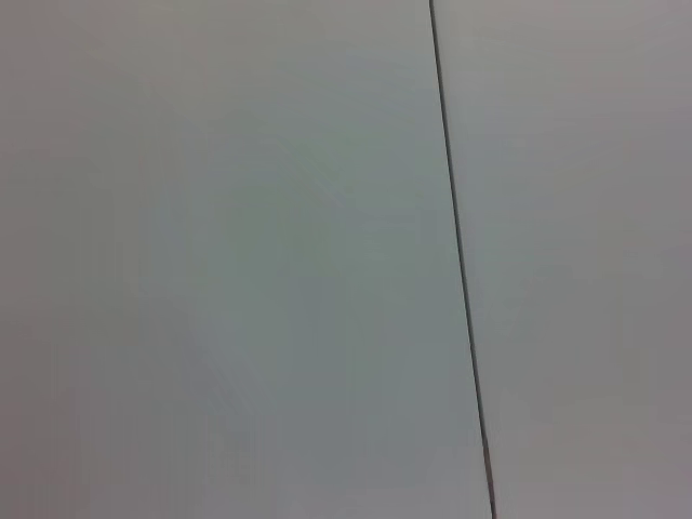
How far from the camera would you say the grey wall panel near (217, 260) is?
About 49.9 cm
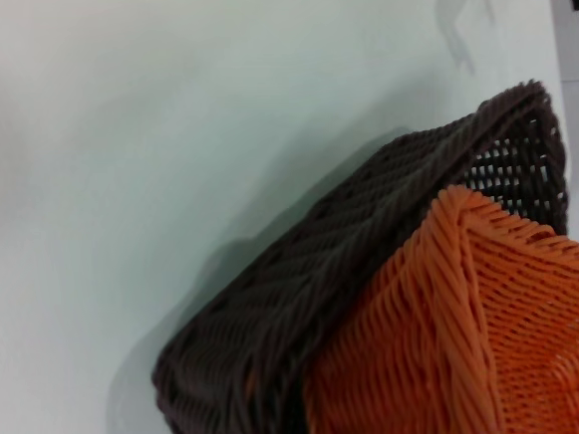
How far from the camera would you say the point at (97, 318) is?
About 25.8 cm
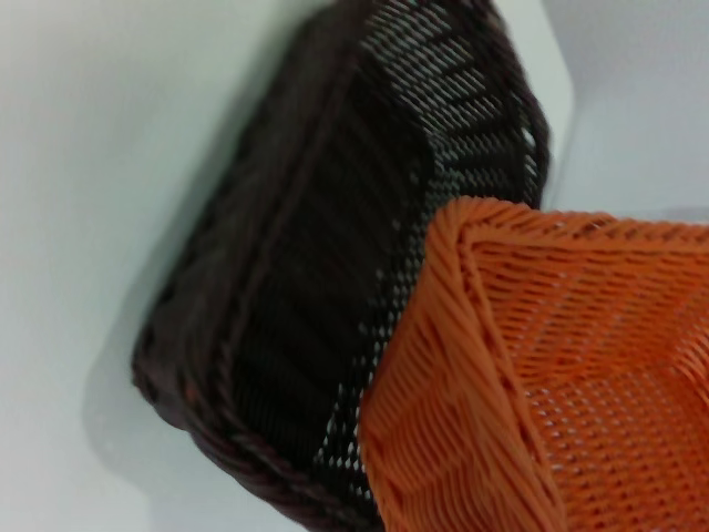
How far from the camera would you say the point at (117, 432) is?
About 31.5 cm
